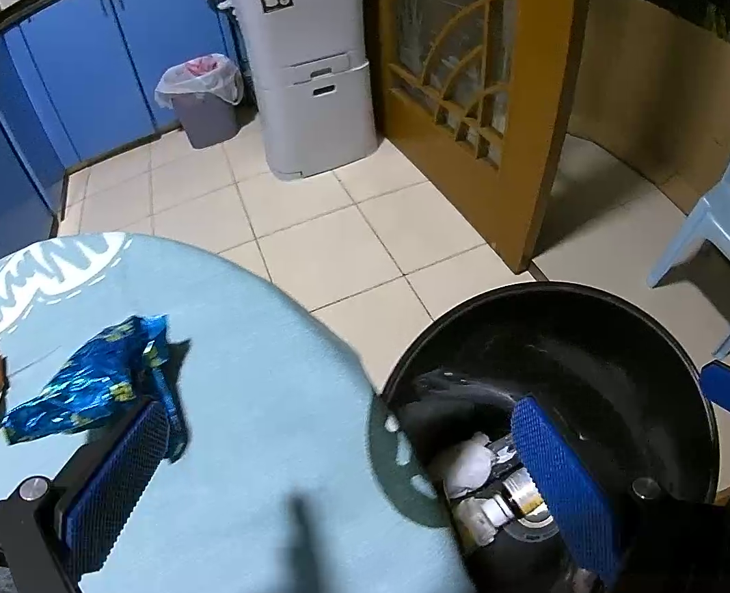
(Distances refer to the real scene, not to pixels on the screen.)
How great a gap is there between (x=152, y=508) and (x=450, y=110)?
101.9 centimetres

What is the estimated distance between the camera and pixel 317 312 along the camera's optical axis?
0.96 m

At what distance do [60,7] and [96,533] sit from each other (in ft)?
5.66

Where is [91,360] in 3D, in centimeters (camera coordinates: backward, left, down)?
(-16.5, 12.7, 3.1)

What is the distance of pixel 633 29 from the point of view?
38.03 inches

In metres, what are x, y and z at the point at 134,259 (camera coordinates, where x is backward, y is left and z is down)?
(-0.264, 0.162, -0.025)

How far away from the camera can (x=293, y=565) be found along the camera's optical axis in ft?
0.49

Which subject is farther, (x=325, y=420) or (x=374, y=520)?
(x=325, y=420)

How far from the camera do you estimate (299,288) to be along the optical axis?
1.01 metres

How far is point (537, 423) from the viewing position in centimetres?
9.7

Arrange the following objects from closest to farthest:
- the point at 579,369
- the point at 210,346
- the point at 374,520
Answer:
1. the point at 374,520
2. the point at 210,346
3. the point at 579,369

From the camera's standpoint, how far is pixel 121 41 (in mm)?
1161

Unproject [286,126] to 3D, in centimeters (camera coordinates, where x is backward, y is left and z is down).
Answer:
(-113.7, 22.5, -49.4)

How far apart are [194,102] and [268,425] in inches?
56.94

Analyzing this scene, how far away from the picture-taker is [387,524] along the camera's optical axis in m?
0.16

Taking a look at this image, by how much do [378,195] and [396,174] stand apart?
0.381 ft

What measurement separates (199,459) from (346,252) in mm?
913

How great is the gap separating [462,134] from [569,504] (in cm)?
101.9

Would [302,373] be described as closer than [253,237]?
Yes

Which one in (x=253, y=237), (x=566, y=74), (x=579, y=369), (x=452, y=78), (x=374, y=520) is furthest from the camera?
(x=253, y=237)

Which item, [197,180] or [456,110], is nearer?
[456,110]

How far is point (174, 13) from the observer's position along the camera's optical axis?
1180 millimetres

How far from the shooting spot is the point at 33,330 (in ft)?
0.75
